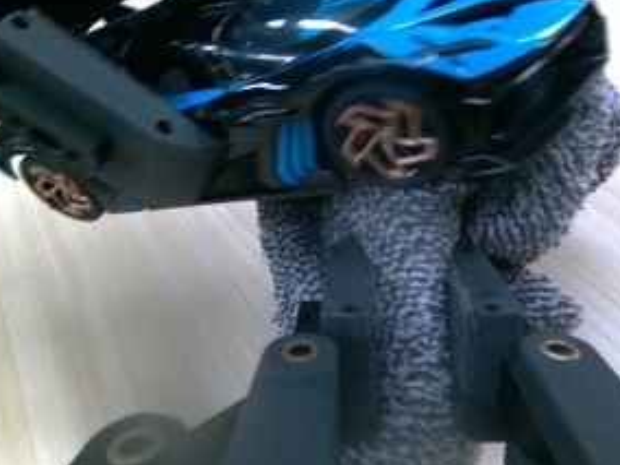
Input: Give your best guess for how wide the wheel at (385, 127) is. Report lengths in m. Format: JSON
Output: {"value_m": 0.021}
